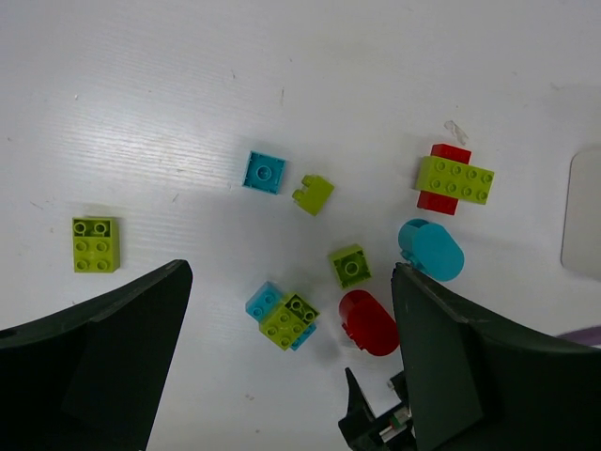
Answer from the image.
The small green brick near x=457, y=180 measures 3.0 cm across.
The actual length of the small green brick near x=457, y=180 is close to 6.6 cm.
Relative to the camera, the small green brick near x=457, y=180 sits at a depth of 33.0 cm.
